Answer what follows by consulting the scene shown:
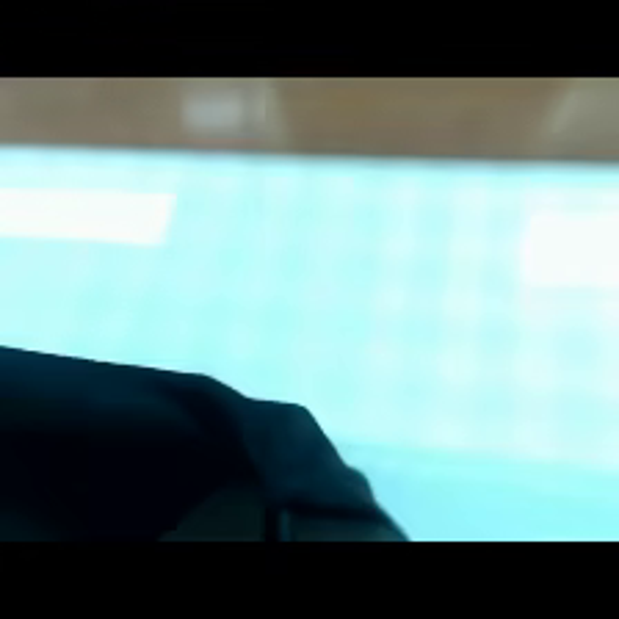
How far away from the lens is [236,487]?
0.530ft

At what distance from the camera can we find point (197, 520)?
14.2cm
